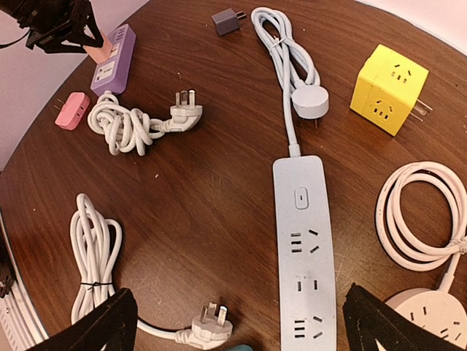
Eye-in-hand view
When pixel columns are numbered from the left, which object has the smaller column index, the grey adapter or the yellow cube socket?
The grey adapter.
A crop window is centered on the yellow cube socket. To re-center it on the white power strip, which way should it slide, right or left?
Left.
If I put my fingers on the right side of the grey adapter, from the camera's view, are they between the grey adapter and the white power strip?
Yes.
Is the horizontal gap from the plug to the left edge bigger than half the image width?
No.
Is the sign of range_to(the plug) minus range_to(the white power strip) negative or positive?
Positive.
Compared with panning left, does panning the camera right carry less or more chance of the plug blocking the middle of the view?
Less.
